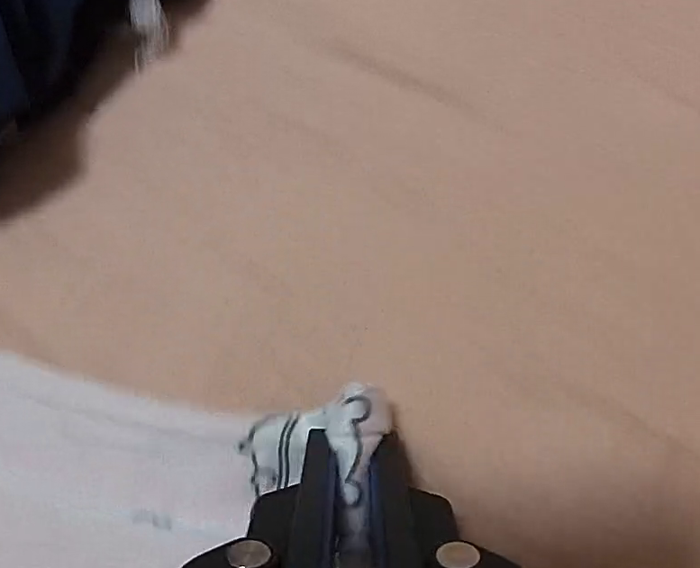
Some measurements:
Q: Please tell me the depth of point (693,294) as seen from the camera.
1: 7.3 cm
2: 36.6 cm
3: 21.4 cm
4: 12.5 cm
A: 4: 12.5 cm
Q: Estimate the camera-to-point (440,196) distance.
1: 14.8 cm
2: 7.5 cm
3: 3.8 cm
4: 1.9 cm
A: 1: 14.8 cm
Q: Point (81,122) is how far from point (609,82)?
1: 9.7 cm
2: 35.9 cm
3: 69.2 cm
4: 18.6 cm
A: 4: 18.6 cm
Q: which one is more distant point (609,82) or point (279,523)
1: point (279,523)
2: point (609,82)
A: 2: point (609,82)
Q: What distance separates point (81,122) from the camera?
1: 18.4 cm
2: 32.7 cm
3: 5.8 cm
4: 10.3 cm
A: 1: 18.4 cm
